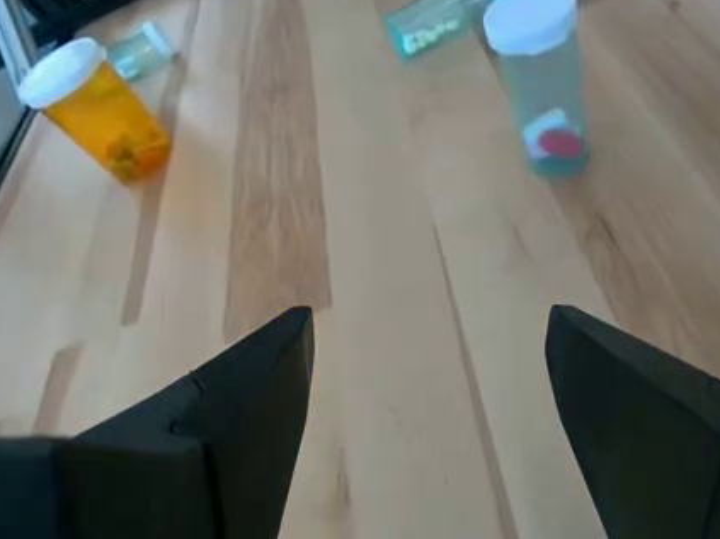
Sighting down the gripper, is the teal bottle located at (537, 79) within 0.03 m of that line?
=> No.
In the direction the gripper is pointing, how far off is the teal bottle located at (537, 79)? Round it.
=> About 0.08 m.
